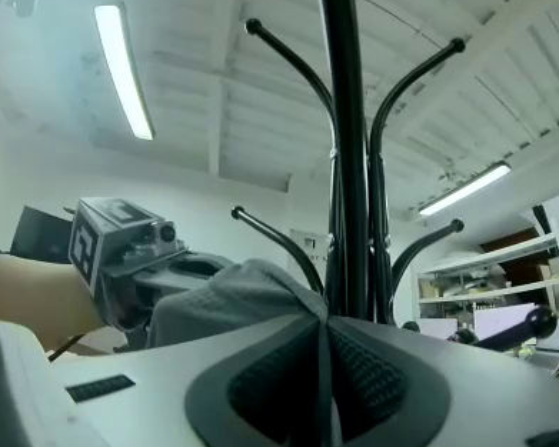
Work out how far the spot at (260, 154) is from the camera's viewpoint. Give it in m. 2.350
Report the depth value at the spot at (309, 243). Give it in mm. 2265
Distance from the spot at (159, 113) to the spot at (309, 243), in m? 2.010
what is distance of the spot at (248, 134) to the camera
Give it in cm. 207.7
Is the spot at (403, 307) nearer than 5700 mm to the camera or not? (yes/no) yes
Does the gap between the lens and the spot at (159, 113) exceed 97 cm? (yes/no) yes
